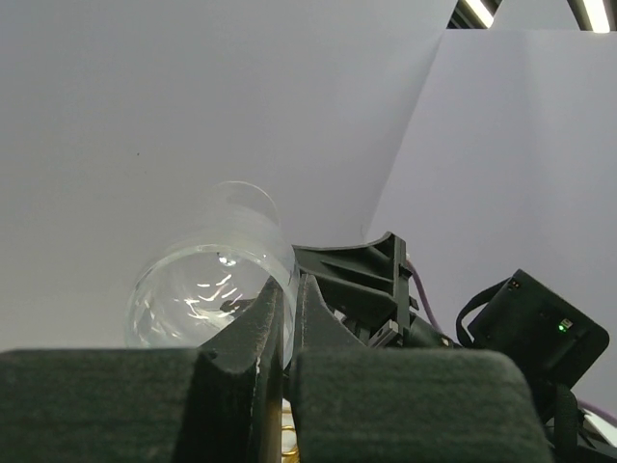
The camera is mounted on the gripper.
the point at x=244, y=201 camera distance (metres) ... 0.746
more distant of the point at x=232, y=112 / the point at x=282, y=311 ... point at x=232, y=112
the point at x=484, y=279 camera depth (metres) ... 0.798
